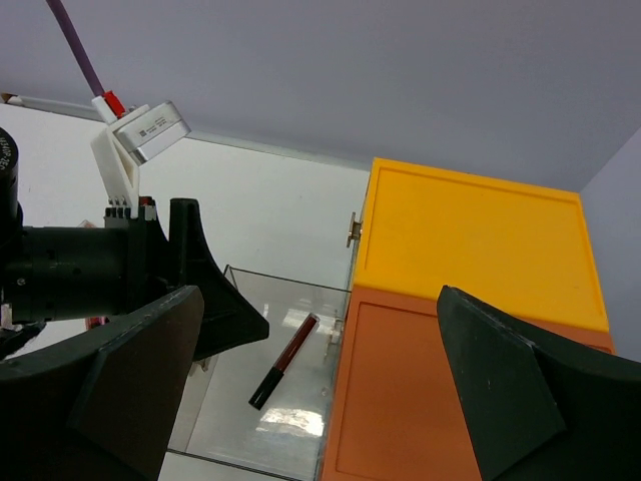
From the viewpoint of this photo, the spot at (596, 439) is 2.5 inches away.
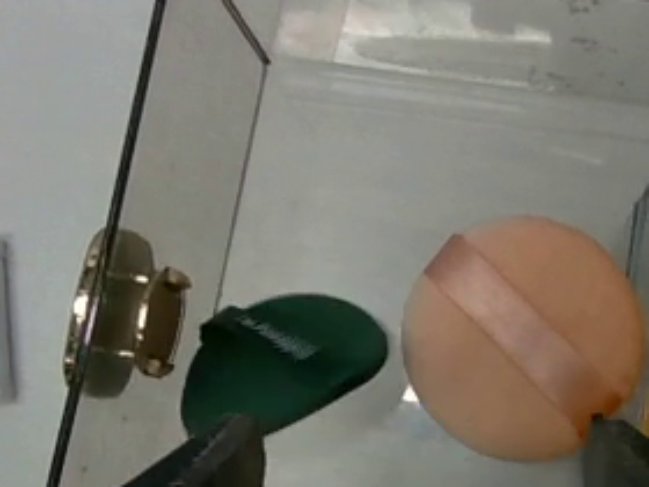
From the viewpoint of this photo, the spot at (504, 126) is 16.1 inches away.
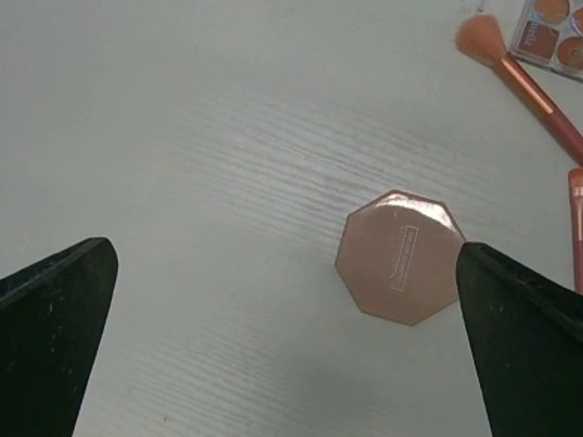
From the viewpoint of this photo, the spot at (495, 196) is 12.2 inches away.
